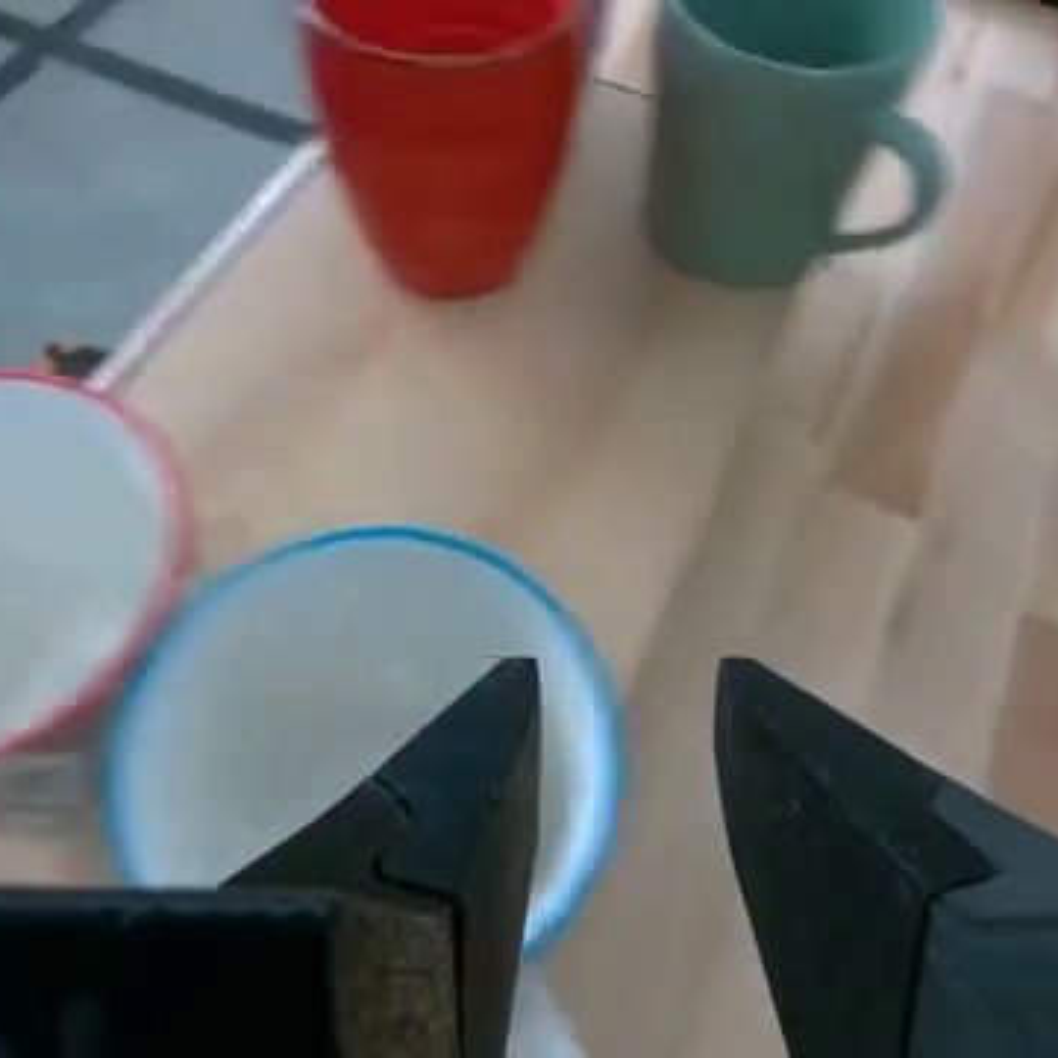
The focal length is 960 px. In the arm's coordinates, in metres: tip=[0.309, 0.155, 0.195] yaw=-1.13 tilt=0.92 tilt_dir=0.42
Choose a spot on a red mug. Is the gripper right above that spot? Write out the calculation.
Red mug: pixel (445, 74)
Where the gripper would land: (610, 834)
Error right in the picture: about -0.038 m
Error up in the picture: about 0.198 m
Picture right, in the arm's axes = (cos(yaw), sin(yaw)) = (cos(-1.13), sin(-1.13)) = (0.427, -0.904)
Picture up, in the arm's axes = (-sin(yaw), cos(yaw)) = (0.904, 0.427)
Move = error right * picture right + error up * picture up = -0.038 * (0.427, -0.904) + 0.198 * (0.904, 0.427) = (0.163, 0.119) m
Goal = tip + move = (0.309, 0.155) + (0.163, 0.119) = (0.472, 0.274) m
Distance to move = sqrt(0.163^2 + 0.119^2) = 0.202 m
Lined up (within 0.02 m)? 0.202 >= 0.02, so no
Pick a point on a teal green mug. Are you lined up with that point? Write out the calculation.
Teal green mug: pixel (786, 72)
Where the gripper would land: (610, 834)
Error right in the picture: about 0.057 m
Error up in the picture: about 0.214 m
Picture right, in the arm's axes = (cos(yaw), sin(yaw)) = (cos(-1.13), sin(-1.13)) = (0.427, -0.904)
Picture up, in the arm's axes = (-sin(yaw), cos(yaw)) = (0.904, 0.427)
Move = error right * picture right + error up * picture up = 0.057 * (0.427, -0.904) + 0.214 * (0.904, 0.427) = (0.218, 0.040) m
Goal = tip + move = (0.309, 0.155) + (0.218, 0.040) = (0.527, 0.195) m
Distance to move = sqrt(0.218^2 + 0.040^2) = 0.222 m
Lined up (within 0.02 m)? 0.222 >= 0.02, so no
